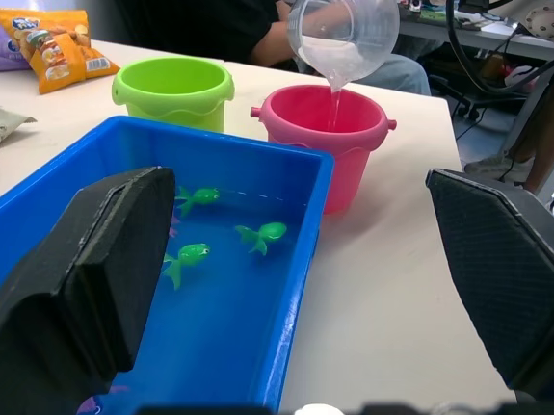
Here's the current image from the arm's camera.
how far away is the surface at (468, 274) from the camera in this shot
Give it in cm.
around 8.0cm
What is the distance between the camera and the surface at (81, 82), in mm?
around 563mm
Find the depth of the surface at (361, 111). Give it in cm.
around 36.7cm
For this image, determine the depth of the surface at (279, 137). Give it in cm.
around 31.4cm
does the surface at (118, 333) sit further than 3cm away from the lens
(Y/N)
Y
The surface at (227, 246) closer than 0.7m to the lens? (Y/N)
Y
